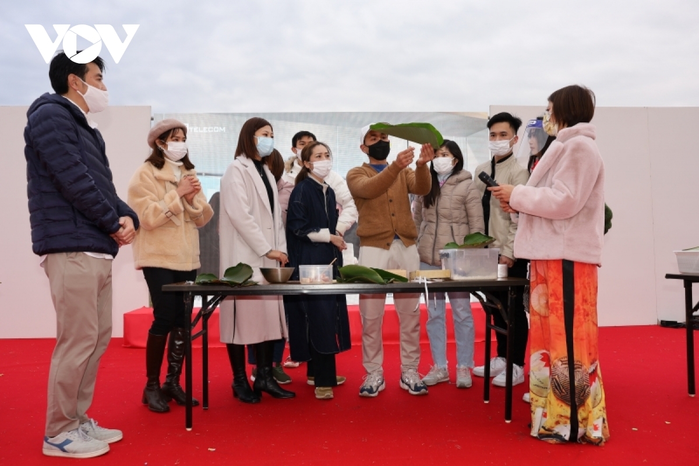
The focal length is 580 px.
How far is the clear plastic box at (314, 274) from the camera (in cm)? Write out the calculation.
Opposite edges: (299, 274), (332, 274)
Real size ≈ 15.3 cm
Size in the image = 332 − 299 = 33 px
Distance = focal length × real size ÷ size in the image = 580 × 15.3 ÷ 33 = 268.9 cm
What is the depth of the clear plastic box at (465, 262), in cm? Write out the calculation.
Opposite edges: (441, 264), (498, 263)
Real size ≈ 26.6 cm
Size in the image = √((498 − 441)² + (264 − 263)²) = 57 px
Distance = focal length × real size ÷ size in the image = 580 × 26.6 ÷ 57 = 270.7 cm
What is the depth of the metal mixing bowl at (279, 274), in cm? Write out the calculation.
Opposite edges: (260, 270), (294, 268)
Real size ≈ 15.9 cm
Size in the image = √((294 − 260)² + (270 − 268)²) = 34 px
Distance = focal length × real size ÷ size in the image = 580 × 15.9 ÷ 34 = 271.2 cm
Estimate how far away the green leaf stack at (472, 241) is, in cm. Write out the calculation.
Opposite edges: (447, 243), (493, 242)
Real size ≈ 21.4 cm
Size in the image = √((493 − 447)² + (243 − 242)²) = 46 px
Distance = focal length × real size ÷ size in the image = 580 × 21.4 ÷ 46 = 269.8 cm
